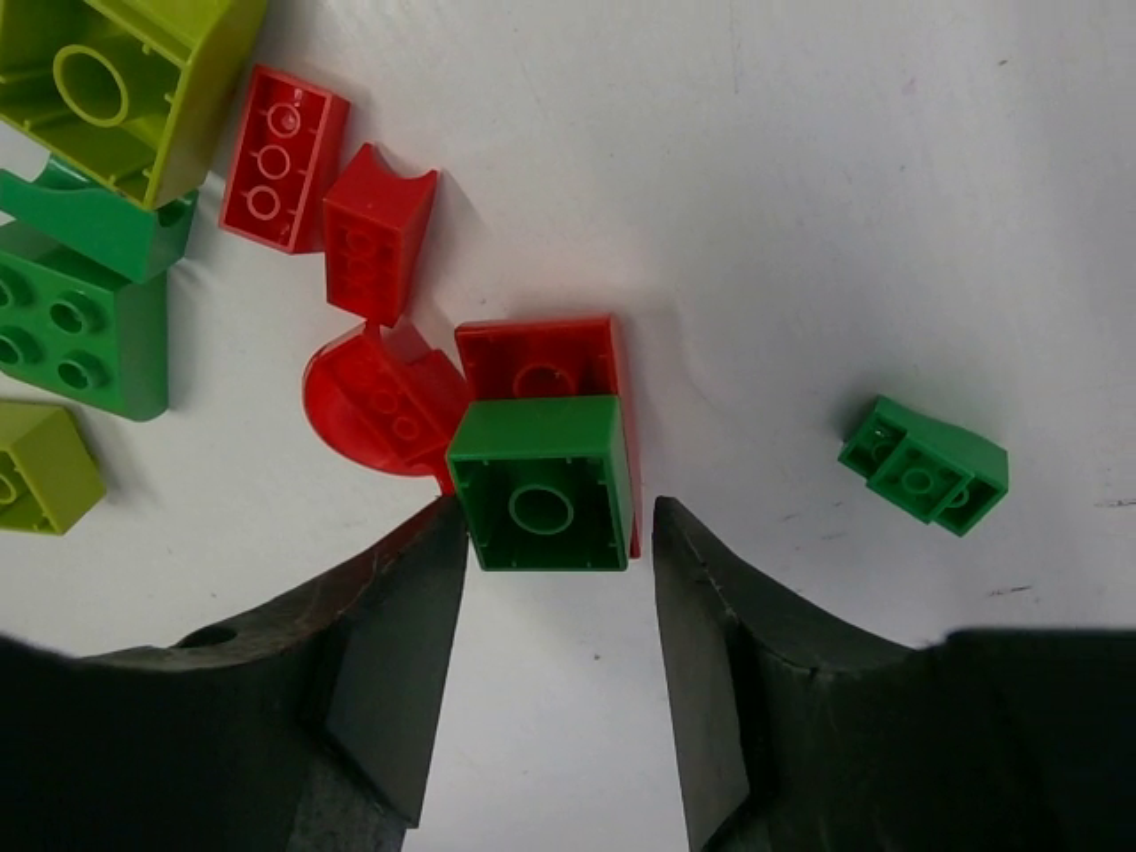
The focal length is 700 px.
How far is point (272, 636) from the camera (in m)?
0.074
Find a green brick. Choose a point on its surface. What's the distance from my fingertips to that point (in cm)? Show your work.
Where the fingertips would meet: pixel (557, 509), depth ≈ 14.9 cm
Green brick: pixel (48, 474), depth ≈ 18.9 cm
Ahead = object depth − fingertip depth = 18.9 − 14.9 = 4.0 cm
Right of the fingertips ≈ -14.1 cm
Down from the fingertips ≈ -0.4 cm
Distance = √(ahead² + right² + down²) = √(4.0² + (-14.1)² + (-0.4)²) = 14.7 cm
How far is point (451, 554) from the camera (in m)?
0.132
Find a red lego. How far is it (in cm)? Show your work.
Pixel: (290, 142)
Opposite edges: (266, 244), (304, 82)
Span in the image = √((304 − 266)² + (244 − 82)²) = 166 px
Physical span ≈ 3.1 cm
Depth = focal length × physical span ÷ span in the image = 700 × 3.1 ÷ 166 = 13.1 cm
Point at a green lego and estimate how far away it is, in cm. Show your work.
Pixel: (538, 465)
Opposite edges: (537, 400), (544, 569)
Span in the image = √((544 − 537)² + (569 − 400)²) = 169 px
Physical span ≈ 3.5 cm
Depth = focal length × physical span ÷ span in the image = 700 × 3.5 ÷ 169 = 14.5 cm
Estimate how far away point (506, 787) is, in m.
0.288
